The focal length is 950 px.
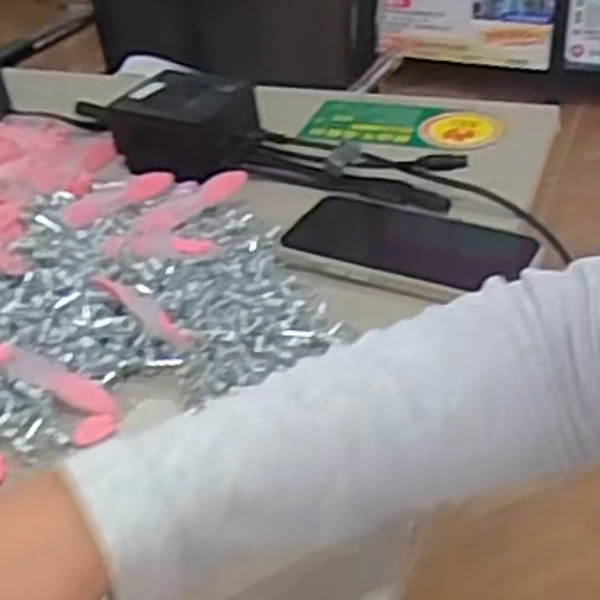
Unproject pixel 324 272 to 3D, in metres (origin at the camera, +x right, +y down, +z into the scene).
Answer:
(0.015, -0.015, 0.536)

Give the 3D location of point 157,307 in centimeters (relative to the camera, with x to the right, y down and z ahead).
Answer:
(-7.2, 0.5, 49.8)

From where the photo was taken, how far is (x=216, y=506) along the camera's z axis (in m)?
0.276

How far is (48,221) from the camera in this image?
1.939 feet

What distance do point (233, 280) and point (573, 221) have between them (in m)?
1.752

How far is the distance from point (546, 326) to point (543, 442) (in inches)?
1.61

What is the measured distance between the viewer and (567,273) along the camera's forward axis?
1.111 ft

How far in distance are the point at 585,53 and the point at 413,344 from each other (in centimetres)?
210.8

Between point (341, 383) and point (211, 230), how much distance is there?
11.57 inches

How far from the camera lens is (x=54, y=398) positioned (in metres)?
0.461

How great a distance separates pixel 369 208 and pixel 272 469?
31.7 centimetres

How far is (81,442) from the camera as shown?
0.445m

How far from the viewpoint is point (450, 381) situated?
1.034 ft

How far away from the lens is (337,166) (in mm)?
631

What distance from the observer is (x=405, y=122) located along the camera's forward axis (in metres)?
0.705

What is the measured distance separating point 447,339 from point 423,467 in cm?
4.5

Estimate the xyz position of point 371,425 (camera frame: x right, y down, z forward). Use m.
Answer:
(0.023, 0.040, 0.299)

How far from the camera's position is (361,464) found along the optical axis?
29.8 centimetres
